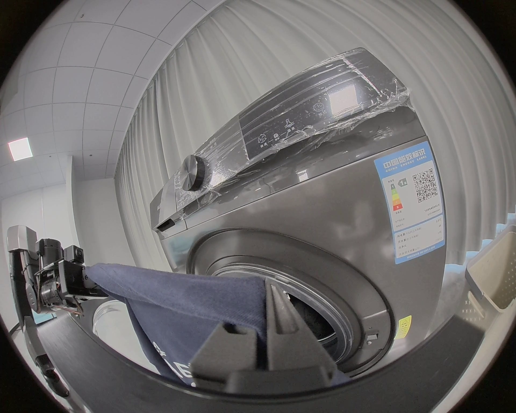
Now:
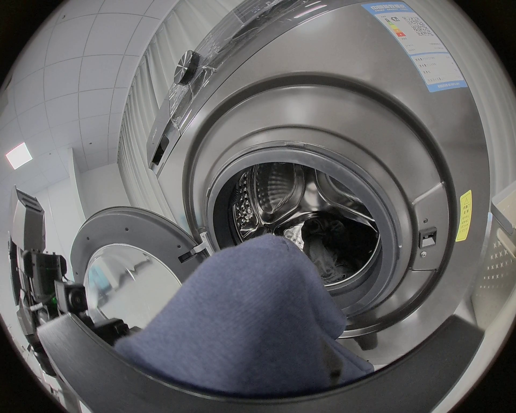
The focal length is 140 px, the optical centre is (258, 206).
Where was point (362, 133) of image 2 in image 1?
[328, 280]
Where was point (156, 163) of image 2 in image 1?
[161, 230]
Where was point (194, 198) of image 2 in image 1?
[196, 274]
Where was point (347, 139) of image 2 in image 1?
[316, 281]
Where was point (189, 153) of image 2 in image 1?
[193, 244]
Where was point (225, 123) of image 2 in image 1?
[227, 240]
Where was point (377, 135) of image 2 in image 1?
[338, 283]
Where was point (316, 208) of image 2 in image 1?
hidden
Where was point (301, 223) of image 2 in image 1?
hidden
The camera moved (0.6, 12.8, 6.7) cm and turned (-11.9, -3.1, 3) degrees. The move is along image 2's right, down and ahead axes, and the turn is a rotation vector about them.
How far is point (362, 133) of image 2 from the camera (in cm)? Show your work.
Same point in image 1: (328, 280)
Lens distortion: too large to triangulate
Estimated depth: about 10.4 cm
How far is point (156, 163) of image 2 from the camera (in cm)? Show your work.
Same point in image 1: (161, 230)
Lens distortion: too large to triangulate
Estimated depth: about 31.1 cm
